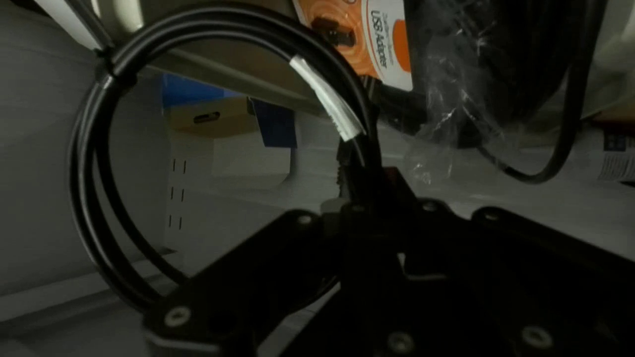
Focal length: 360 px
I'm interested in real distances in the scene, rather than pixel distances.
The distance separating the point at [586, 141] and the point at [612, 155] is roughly 1.8 cm.
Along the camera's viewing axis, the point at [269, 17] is 14.3 cm out.
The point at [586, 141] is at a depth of 25.9 cm.
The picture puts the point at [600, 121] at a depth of 25.9 cm.
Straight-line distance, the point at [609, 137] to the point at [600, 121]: 1.4 cm.
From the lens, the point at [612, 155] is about 25.0 cm away.
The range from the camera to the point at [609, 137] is 25.2 cm.
